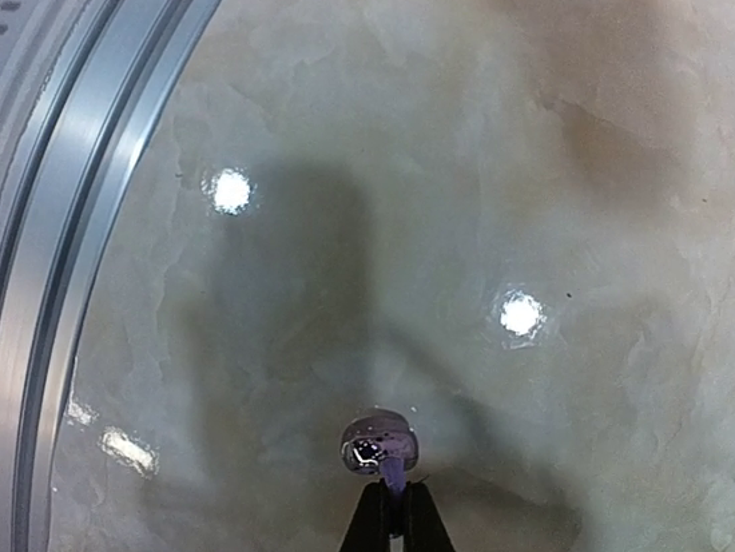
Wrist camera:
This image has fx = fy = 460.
Q: Say whether the surface at (703, 171) sits closer to the lens than the surface at (58, 94) does. Return a boolean.
A: true
Q: i need the depth for the surface at (718, 198)
A: Somewhere near 10.2 centimeters.
Q: Camera-to-surface at (316, 80) range?
A: Roughly 11.4 centimeters.
Q: How far away from the viewer does the surface at (409, 380) sit?
A: Estimated at 11.0 centimeters.
Q: Need depth of the surface at (659, 202) from the camera.
A: Somewhere near 10.4 centimeters.
Q: Measure how far the surface at (58, 94) and the surface at (456, 249) are from each other.
A: Estimated: 14.1 centimeters.
Q: Compute the depth of the surface at (456, 249) in camera coordinates.
A: Approximately 11.0 centimeters.
